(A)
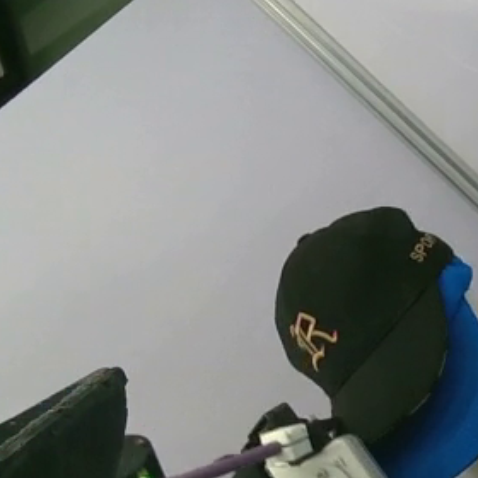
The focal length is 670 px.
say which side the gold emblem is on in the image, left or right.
Right.
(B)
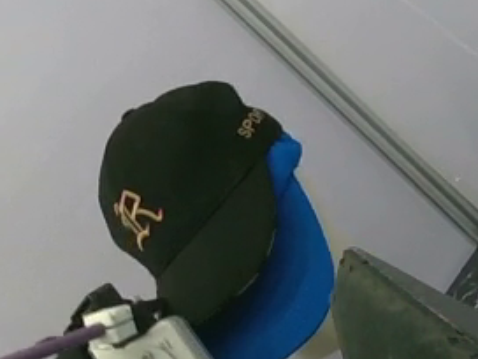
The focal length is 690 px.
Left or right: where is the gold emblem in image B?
Left.
